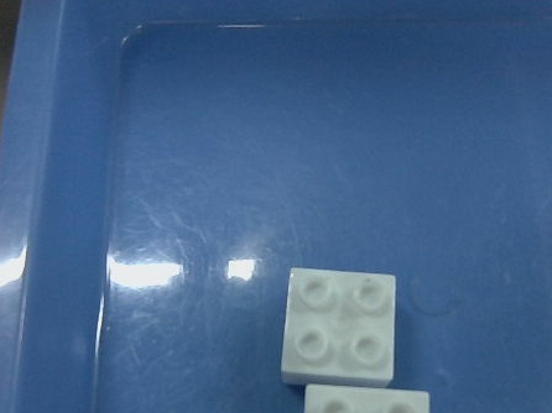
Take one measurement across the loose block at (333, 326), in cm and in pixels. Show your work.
Real span ≈ 3.2 cm
Edges: (285, 325), (394, 329)
Apparent span = sqrt((394 - 285)^2 + (329 - 325)^2) = 109 px
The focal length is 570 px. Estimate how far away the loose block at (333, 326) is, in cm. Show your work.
Distance = focal length * real span / apparent span = 570 * 3.2 / 109 = 16.7 cm
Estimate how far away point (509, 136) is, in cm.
21.2
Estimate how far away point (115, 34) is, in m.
0.217
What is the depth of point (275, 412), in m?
0.177
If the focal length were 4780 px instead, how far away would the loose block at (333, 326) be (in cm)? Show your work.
Distance = focal length * real span / apparent span = 4780 * 3.2 / 109 = 140.3 cm
